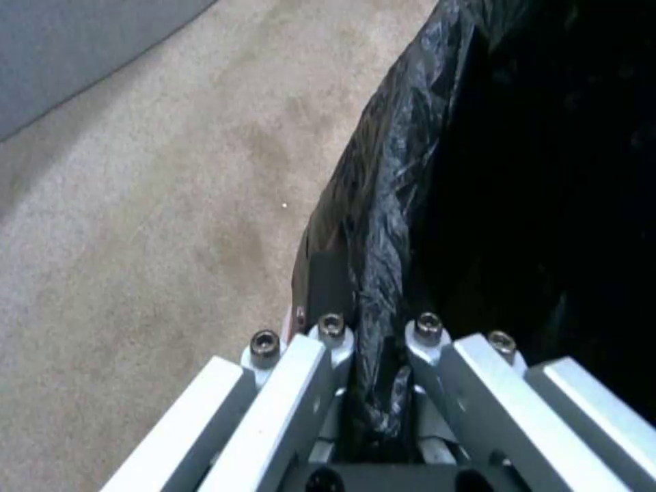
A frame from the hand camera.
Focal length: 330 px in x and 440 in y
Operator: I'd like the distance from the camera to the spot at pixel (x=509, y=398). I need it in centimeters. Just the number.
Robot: 6.8
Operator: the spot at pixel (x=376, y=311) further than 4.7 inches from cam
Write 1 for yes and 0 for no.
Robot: 0
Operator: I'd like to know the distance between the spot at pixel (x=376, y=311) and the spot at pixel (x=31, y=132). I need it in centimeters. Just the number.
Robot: 59.2
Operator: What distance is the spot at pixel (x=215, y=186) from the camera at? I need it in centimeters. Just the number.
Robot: 49.2
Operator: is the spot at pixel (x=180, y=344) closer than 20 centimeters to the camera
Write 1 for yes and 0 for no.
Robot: 0
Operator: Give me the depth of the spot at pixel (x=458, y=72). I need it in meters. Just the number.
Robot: 0.117
